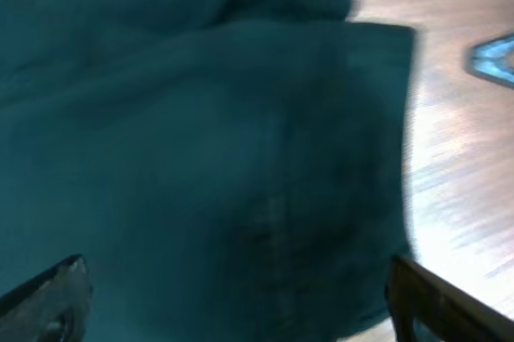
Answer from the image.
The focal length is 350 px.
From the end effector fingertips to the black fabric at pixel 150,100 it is 5.8 in.
